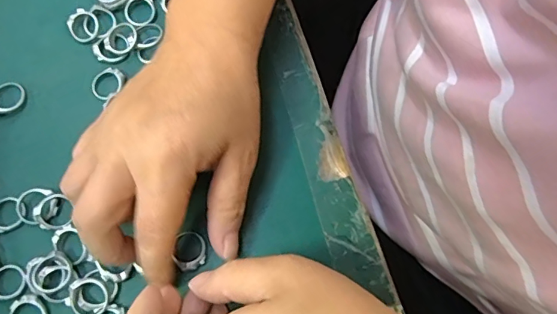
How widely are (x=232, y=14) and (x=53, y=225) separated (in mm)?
159

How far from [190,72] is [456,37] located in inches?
5.22

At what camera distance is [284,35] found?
306 millimetres

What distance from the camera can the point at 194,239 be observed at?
10.32 inches

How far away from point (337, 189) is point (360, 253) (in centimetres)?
3.8

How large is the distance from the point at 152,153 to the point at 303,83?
11.7 cm

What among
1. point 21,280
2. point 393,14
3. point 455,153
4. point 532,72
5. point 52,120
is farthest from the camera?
point 393,14

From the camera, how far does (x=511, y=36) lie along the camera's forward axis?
0.685 ft

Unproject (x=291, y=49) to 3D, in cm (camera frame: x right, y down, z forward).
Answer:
(0.8, -7.0, 30.4)

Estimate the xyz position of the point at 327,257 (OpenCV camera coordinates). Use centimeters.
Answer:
(2.8, 5.7, 26.4)

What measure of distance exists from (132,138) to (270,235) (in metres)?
0.10

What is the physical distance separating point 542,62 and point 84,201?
0.695 ft

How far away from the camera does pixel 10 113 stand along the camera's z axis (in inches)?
11.50

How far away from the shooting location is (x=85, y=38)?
307 millimetres

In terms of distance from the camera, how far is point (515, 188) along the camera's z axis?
0.614ft

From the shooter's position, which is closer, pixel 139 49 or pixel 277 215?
pixel 277 215

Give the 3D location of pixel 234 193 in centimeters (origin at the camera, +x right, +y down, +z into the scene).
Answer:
(-2.3, 1.9, 24.5)

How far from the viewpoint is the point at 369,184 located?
360mm

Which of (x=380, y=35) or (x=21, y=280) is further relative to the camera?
(x=380, y=35)

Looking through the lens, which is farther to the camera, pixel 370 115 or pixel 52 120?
pixel 370 115

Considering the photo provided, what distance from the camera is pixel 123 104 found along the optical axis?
0.24 meters

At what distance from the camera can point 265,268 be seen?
205mm

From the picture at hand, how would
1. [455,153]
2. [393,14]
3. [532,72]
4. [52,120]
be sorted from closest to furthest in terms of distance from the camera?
[532,72], [455,153], [52,120], [393,14]
